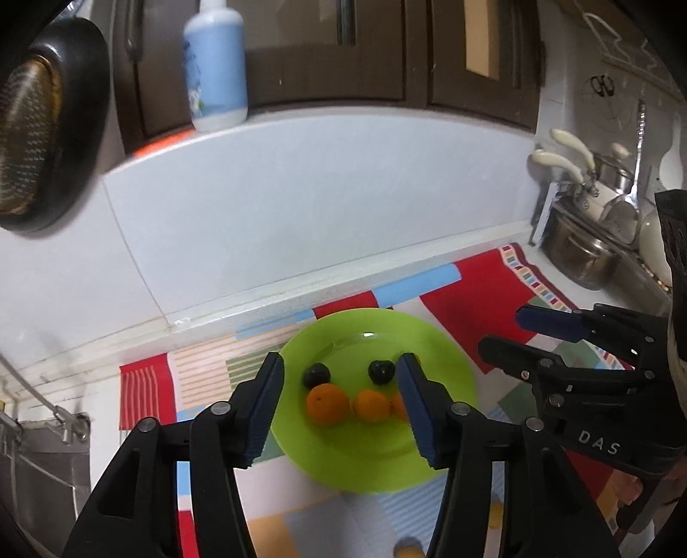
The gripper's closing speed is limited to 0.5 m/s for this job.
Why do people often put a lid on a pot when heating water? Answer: A lid keeps the heat in, so the water boils sooner.
Estimate the distance between the camera and pixel (414, 303). No need to be exact. Reply in plain English. Answer: 36 cm, roughly.
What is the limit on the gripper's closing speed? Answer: The closing speed is limited to 0.5 m/s.
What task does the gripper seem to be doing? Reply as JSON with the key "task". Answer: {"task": "handling round fruit on a plate"}
Depth of the green plate at (446, 373) from the viewer? No need to be exact. Reply in plain English. Answer: Its depth is about 27 cm.
From the camera, how far is pixel (395, 326)? No need to be exact. Reply in plain English. Answer: It's about 32 cm away.
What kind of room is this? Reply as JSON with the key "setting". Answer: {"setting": "kitchen"}
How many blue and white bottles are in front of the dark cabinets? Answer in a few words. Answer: One bottle
